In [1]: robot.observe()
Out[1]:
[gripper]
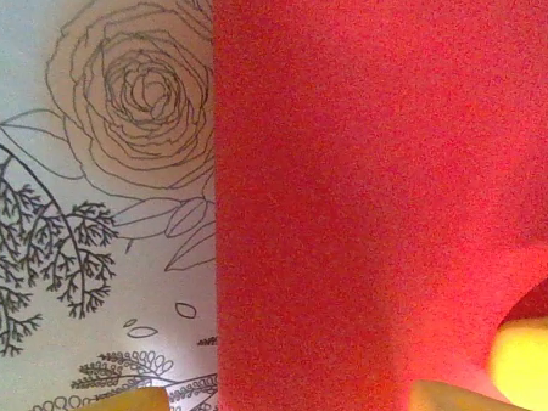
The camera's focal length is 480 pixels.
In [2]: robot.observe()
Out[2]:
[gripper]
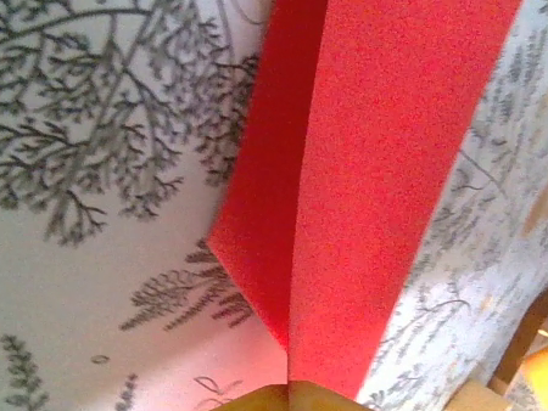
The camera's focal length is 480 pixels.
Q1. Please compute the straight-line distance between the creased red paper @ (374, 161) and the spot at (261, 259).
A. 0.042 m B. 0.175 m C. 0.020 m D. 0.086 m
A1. A.

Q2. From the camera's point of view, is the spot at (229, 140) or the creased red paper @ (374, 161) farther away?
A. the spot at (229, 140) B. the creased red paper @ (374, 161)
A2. B.

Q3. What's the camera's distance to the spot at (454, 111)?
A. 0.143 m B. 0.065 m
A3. A.

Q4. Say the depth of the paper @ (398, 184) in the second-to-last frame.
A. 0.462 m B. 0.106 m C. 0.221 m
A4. B.

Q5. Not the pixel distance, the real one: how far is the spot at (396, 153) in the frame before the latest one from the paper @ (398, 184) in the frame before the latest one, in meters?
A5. 0.007 m

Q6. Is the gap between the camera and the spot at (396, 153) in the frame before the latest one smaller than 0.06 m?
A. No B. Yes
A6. A.

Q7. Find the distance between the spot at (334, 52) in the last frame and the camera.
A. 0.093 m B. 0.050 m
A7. A.

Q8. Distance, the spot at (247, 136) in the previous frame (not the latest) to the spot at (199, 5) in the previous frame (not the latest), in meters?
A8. 0.028 m

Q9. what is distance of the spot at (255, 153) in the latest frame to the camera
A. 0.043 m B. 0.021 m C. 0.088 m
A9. C.

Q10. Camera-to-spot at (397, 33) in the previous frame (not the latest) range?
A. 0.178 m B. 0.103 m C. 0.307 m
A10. B.

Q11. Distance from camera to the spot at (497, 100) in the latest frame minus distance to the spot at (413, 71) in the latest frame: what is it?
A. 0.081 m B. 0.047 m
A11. B.

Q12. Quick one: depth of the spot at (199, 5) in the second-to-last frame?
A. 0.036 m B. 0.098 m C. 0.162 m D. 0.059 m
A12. B.

